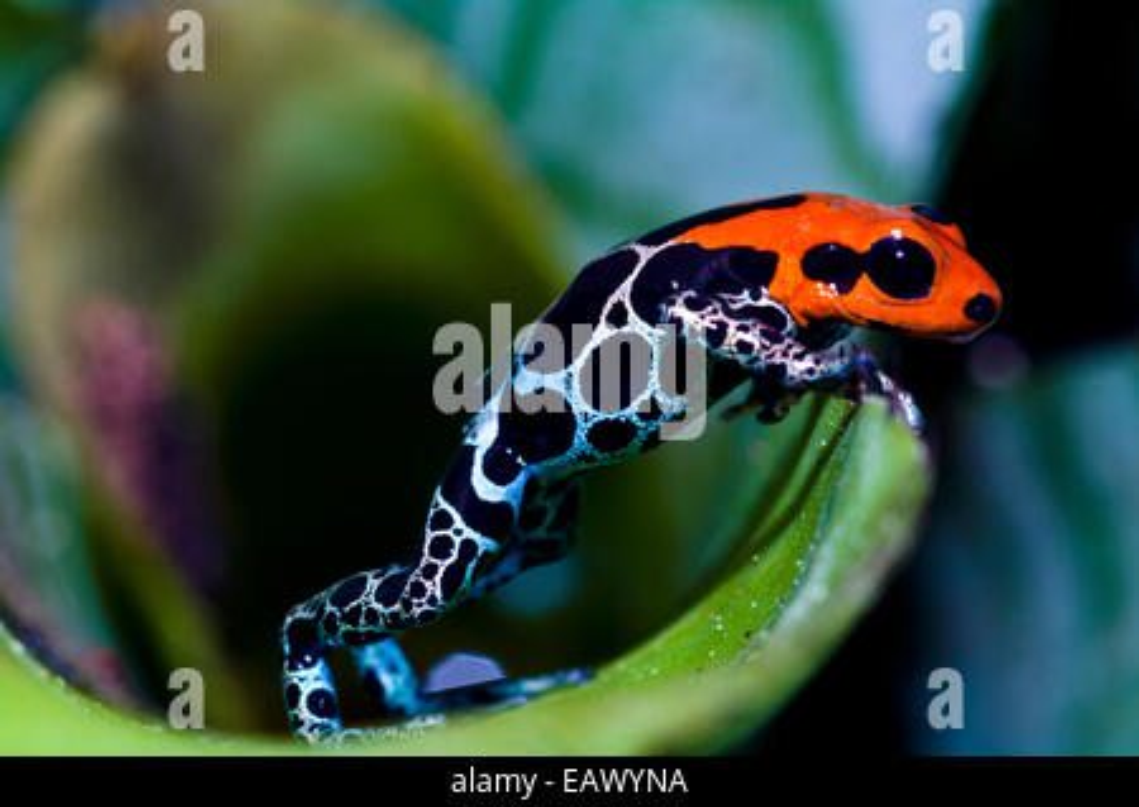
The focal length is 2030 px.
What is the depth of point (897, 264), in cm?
5.2
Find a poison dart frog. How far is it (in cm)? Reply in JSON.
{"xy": [641, 299], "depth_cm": 5.4}
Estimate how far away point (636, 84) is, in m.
0.068
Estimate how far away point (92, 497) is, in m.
0.061
